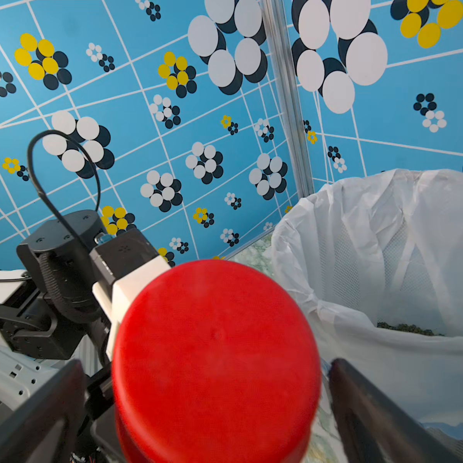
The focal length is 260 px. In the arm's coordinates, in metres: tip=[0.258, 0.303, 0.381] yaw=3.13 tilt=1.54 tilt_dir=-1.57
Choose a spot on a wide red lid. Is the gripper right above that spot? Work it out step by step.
Wide red lid: pixel (215, 361)
Where the gripper would land: (201, 373)
Gap right in the picture ≈ 0.011 m
Gap up in the picture ≈ -0.013 m, after correcting for the viewing angle (in raw pixels, the point is above the landing spot)
Picture right, in the arm's axes = (cos(yaw), sin(yaw)) = (cos(3.13), sin(3.13)) = (-1.000, 0.012)
Picture up, in the arm's axes = (-sin(yaw), cos(yaw)) = (-0.012, -1.000)
Move = gap right × picture right + gap up × picture up = 0.011 × (-1.000, 0.012) + (-0.013) × (-0.012, -1.000) = (-0.011, 0.013) m
Goal = tip + move = (0.258, 0.303) + (-0.011, 0.013) = (0.247, 0.316) m
Length of the move = √((-0.011)² + 0.013²) = 0.017 m
Lined up (within 0.02 m)? 0.017 < 0.02, so yes
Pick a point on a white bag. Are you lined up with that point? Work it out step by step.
White bag: pixel (416, 261)
Where the gripper would land: (201, 373)
Gap right in the picture ≈ 0.236 m
Gap up in the picture ≈ 0.227 m
Picture right, in the arm's axes = (cos(yaw), sin(yaw)) = (cos(3.13), sin(3.13)) = (-1.000, 0.012)
Picture up, in the arm's axes = (-sin(yaw), cos(yaw)) = (-0.012, -1.000)
Move = gap right × picture right + gap up × picture up = 0.236 × (-1.000, 0.012) + 0.227 × (-0.012, -1.000) = (-0.239, -0.224) m
Goal = tip + move = (0.258, 0.303) + (-0.239, -0.224) = (0.019, 0.079) m
Length of the move = √((-0.239)² + (-0.224)²) = 0.328 m
Lined up (within 0.02 m)? 0.328 ≥ 0.02, so no
